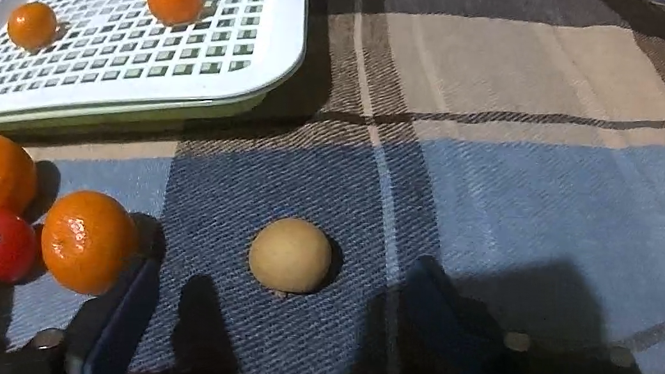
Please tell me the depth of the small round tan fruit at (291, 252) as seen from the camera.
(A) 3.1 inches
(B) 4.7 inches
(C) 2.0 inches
(B)
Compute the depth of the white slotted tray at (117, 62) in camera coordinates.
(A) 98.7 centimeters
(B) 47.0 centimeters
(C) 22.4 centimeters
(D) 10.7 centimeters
(C)
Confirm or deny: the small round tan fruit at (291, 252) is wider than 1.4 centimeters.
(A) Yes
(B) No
(A)
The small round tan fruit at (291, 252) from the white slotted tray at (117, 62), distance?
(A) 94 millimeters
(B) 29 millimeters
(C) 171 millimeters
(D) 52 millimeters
(C)
